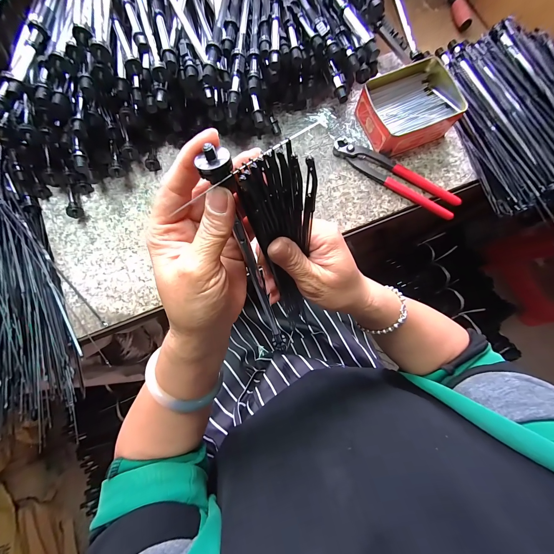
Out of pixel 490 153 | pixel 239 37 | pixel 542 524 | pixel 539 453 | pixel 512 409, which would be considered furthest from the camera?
pixel 490 153

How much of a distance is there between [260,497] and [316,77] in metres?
0.491

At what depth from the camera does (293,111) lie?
0.402 m

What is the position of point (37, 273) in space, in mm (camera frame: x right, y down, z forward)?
(-338, -6, 357)

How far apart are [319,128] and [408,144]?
134mm

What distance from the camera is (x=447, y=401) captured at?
248mm

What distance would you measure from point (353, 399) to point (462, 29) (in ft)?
2.124

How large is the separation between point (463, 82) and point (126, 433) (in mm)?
637

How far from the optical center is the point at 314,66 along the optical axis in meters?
0.353

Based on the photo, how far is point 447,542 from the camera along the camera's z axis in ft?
0.502

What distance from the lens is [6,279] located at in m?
0.340

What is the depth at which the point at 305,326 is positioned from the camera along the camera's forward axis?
47.5 centimetres

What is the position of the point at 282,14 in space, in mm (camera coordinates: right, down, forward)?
(7, -331, 319)

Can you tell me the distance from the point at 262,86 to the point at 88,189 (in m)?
0.290

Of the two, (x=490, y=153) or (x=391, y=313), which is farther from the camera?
(x=490, y=153)

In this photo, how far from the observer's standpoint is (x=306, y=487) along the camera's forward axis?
7.69 inches

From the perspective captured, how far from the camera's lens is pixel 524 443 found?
0.610 feet

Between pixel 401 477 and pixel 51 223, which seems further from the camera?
pixel 51 223

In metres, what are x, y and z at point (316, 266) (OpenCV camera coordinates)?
(0.031, -0.008, 0.199)

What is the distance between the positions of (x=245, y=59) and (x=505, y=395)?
18.05 inches

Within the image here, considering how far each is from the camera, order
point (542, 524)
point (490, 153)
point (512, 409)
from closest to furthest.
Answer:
point (542, 524), point (512, 409), point (490, 153)

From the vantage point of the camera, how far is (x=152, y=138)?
368mm
